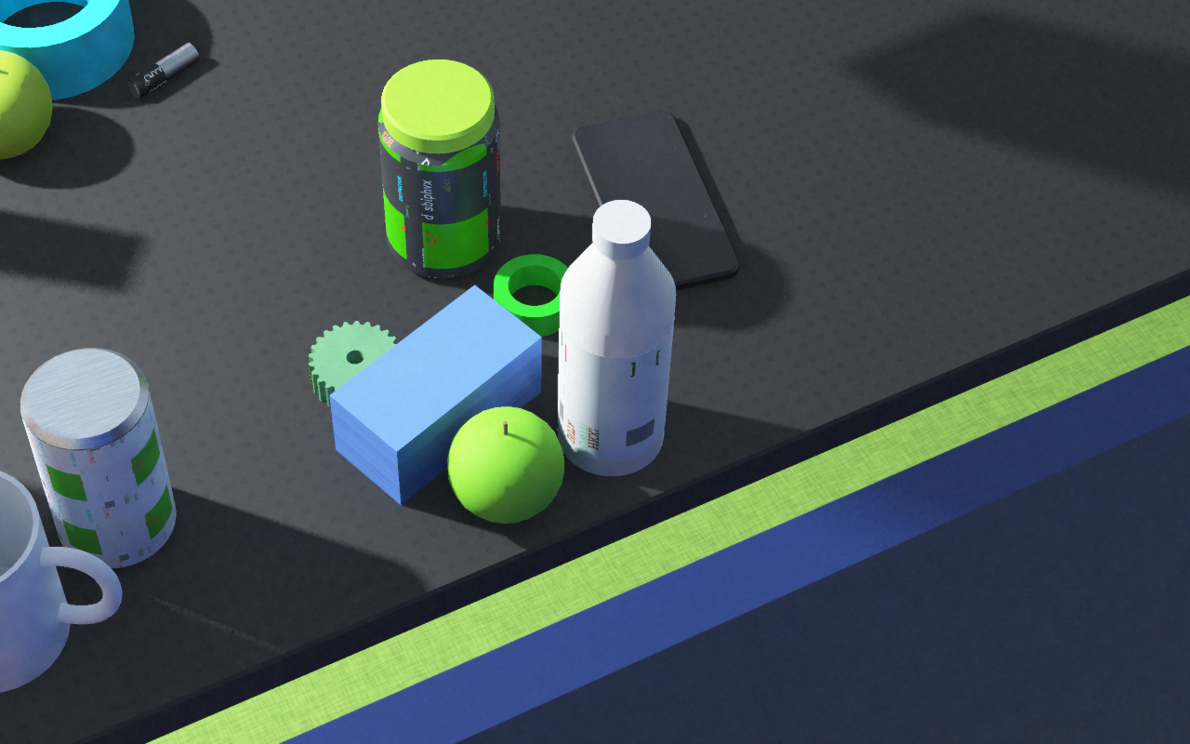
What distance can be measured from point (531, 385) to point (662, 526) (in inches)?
38.98

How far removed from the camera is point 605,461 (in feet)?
4.103

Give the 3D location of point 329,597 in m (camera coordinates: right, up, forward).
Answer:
(-0.146, -0.124, 1.208)

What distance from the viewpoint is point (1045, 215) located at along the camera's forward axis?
1393 millimetres

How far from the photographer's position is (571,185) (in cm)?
139.8

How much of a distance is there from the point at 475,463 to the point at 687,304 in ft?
0.682

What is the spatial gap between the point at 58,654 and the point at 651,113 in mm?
519

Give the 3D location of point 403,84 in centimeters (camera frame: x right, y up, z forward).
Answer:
(-11.1, 16.7, 127.2)

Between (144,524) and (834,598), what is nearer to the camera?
(834,598)

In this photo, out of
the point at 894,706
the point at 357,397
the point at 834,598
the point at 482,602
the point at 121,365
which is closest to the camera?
the point at 834,598

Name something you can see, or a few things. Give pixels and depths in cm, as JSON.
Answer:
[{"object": "mug", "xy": [39, 590], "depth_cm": 113.1}, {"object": "battery", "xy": [163, 70], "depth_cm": 143.3}]

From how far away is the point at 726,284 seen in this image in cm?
135.2

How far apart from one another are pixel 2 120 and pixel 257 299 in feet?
0.644

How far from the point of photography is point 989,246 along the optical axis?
1.376 m

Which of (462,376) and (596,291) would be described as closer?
(596,291)

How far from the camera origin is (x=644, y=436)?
1240 millimetres

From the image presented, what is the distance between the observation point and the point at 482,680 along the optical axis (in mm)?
565

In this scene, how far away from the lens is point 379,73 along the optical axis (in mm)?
1455
